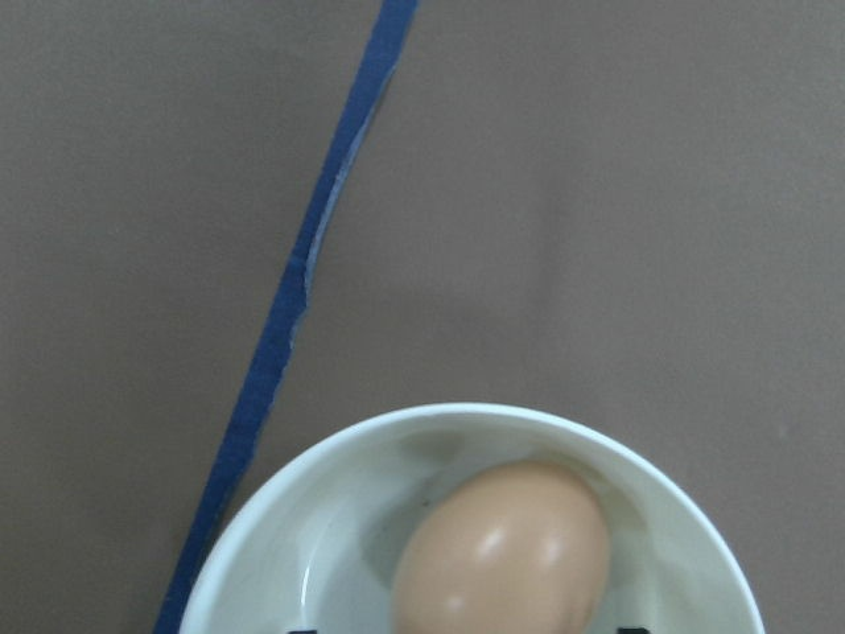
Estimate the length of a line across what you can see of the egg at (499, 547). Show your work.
Physical size ~ 5.1 cm
Opposite edges: (405, 547), (610, 547)
Apparent size = 610 - 405 = 205 px
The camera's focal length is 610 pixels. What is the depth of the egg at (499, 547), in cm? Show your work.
Distance from the camera = focal length * physical size / apparent size = 610 * 5.1 / 205 = 15.2 cm
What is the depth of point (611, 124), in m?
0.176
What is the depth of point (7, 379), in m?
0.177
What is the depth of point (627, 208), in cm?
17.5
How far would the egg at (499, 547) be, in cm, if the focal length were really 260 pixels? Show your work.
Distance from the camera = focal length * physical size / apparent size = 260 * 5.1 / 205 = 6.5 cm
